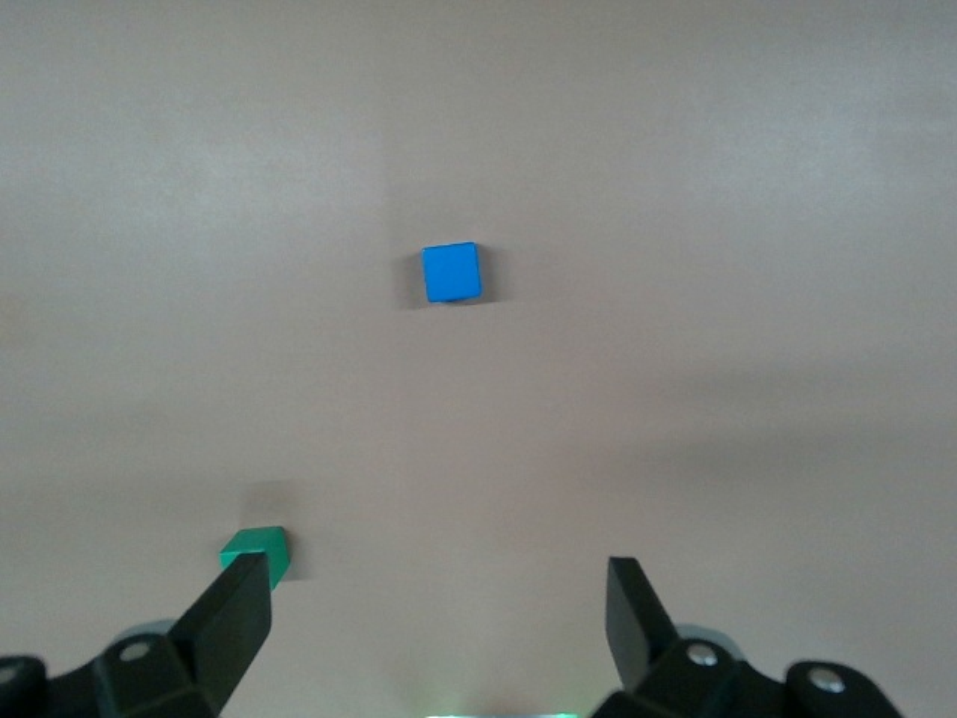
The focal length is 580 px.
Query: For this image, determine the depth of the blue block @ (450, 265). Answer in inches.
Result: ~20.5 inches
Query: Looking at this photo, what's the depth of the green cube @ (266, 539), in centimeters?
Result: ~61.3 centimeters
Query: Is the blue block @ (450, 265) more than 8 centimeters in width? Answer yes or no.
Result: No
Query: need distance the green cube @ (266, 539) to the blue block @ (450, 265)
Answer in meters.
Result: ~0.353 meters
